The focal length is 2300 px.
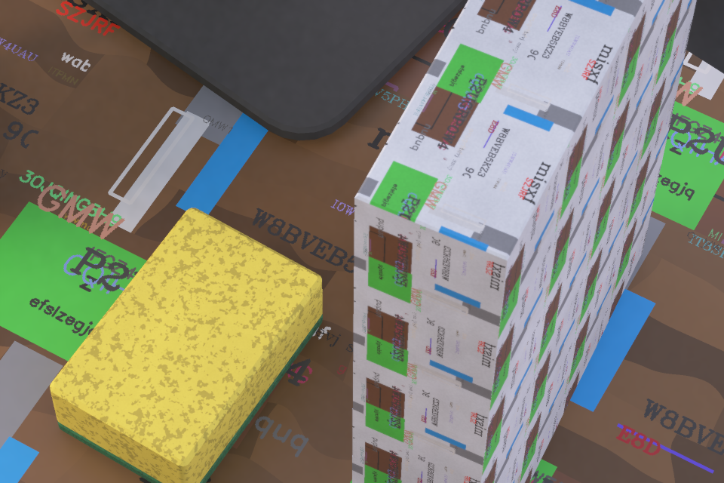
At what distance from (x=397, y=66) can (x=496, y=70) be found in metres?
0.348

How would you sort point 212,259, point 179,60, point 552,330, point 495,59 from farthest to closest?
point 179,60 > point 212,259 > point 552,330 > point 495,59

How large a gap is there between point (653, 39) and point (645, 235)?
226 millimetres

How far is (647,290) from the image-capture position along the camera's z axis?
3.419 feet

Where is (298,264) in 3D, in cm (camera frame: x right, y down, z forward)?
(-2.8, 1.0, 100.5)

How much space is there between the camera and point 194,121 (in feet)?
3.572

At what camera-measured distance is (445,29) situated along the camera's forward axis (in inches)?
44.03

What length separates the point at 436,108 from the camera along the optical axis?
744 millimetres

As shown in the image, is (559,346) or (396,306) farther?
(559,346)

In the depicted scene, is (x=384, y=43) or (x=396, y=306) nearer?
(x=396, y=306)

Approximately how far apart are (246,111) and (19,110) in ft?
0.355

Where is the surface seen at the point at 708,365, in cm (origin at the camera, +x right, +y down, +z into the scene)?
(15.4, 5.5, 102.2)

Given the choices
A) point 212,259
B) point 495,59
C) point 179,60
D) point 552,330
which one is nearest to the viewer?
point 495,59

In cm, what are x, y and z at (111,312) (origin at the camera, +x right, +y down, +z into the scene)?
(-10.8, 3.1, 99.0)

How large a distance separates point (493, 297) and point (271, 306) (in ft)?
0.879

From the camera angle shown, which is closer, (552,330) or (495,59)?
(495,59)

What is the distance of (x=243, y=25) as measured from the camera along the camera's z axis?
110.6cm

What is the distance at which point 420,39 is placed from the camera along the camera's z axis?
3.623ft

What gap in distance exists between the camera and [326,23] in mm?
1107

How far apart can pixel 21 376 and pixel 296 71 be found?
0.199 meters

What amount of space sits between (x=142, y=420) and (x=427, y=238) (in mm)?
273

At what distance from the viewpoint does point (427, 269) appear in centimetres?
74.2

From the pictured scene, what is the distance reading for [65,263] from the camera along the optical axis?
1.047 meters
